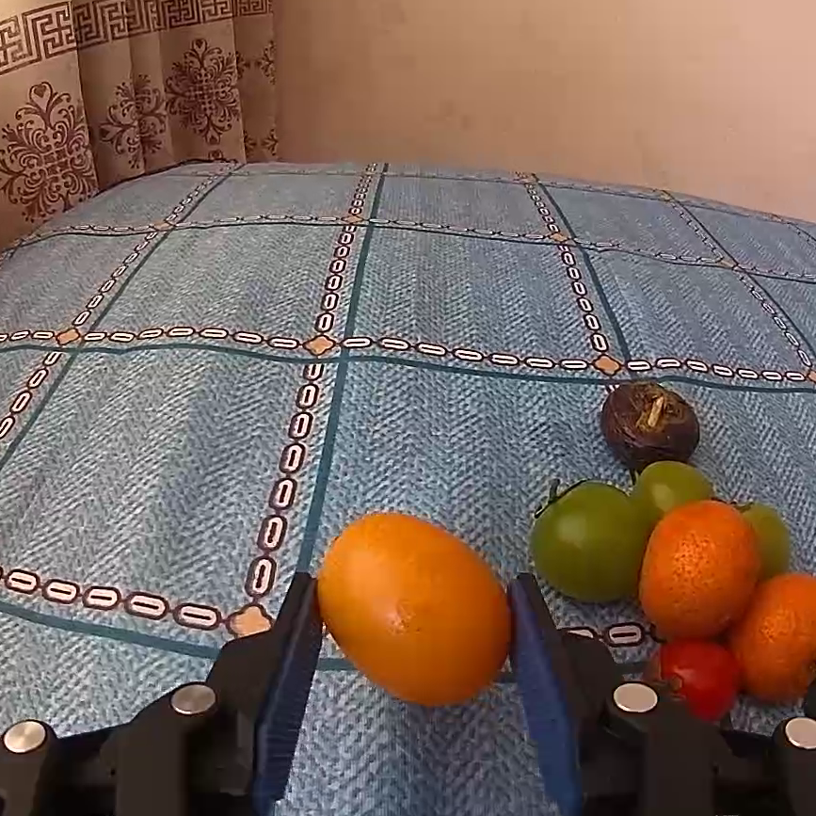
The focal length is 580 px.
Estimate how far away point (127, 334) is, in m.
0.244
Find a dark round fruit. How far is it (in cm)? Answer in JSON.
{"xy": [648, 425], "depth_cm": 19.3}
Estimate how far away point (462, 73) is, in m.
0.893
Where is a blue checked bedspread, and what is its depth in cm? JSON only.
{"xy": [215, 366], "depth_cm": 22.7}
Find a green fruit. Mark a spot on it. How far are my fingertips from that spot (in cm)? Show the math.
Where the fingertips would meet: at (408, 598), depth ~ 13.1 cm
Green fruit: at (591, 536), depth ~ 15.2 cm
Forward = object depth - fingertip depth = 15.2 - 13.1 = 2.1 cm
Right of the fingertips ~ 5.0 cm
Down from the fingertips ~ -1.1 cm
Straight-line distance = sqrt(forward**2 + right**2 + down**2) = sqrt(2.1**2 + 5.0**2 + (-1.1)**2) = 5.5 cm
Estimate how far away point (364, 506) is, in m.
0.184
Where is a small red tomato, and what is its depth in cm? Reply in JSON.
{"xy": [700, 672], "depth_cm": 12.8}
